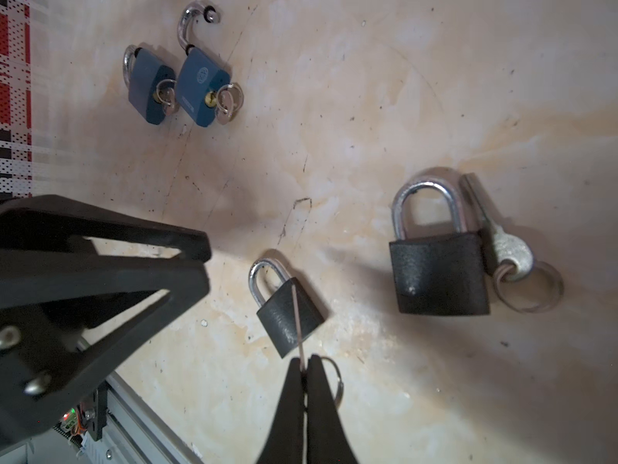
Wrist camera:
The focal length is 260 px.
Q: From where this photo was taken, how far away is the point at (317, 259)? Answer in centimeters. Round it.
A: 14 cm.
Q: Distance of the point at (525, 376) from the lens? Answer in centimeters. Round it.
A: 10 cm.
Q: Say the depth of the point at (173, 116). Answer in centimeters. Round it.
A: 21 cm.
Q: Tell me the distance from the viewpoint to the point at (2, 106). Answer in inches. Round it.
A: 18 in.
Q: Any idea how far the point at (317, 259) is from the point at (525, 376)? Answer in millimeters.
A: 92 mm.
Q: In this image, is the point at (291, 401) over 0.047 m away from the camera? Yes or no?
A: Yes.
